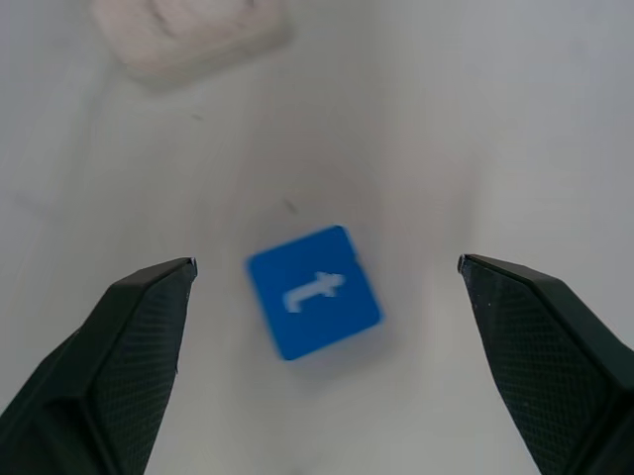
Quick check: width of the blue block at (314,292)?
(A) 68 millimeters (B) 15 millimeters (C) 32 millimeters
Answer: C
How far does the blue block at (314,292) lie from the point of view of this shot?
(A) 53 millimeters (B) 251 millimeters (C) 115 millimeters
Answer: C
